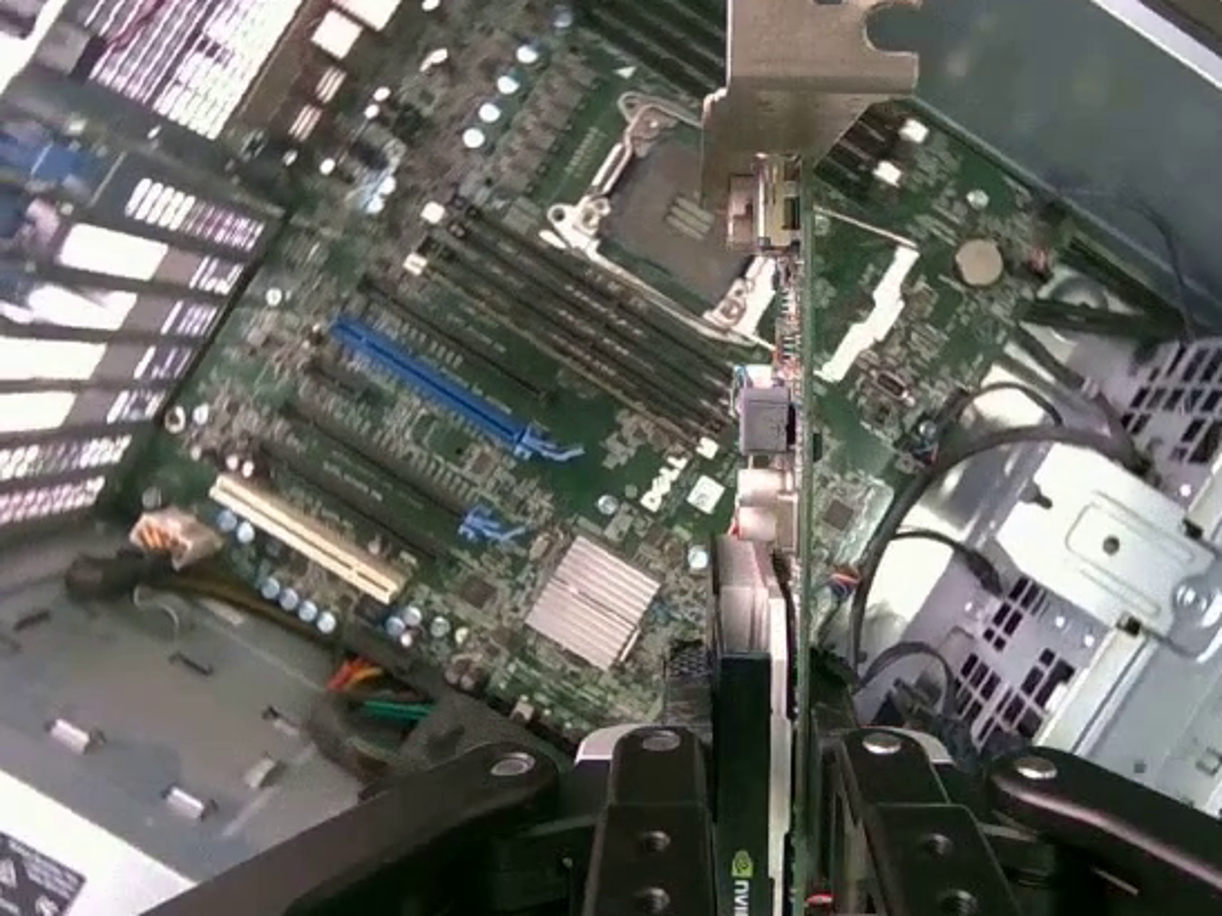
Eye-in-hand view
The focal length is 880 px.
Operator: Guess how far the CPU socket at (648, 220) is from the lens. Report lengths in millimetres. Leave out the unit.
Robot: 370
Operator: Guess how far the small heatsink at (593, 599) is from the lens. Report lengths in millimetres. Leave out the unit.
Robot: 368
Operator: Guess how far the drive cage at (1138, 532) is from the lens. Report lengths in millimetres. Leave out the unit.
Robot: 301
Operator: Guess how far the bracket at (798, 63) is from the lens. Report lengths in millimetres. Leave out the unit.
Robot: 108
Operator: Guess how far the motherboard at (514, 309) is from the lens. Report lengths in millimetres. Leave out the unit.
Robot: 370
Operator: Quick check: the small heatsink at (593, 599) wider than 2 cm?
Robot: Yes.
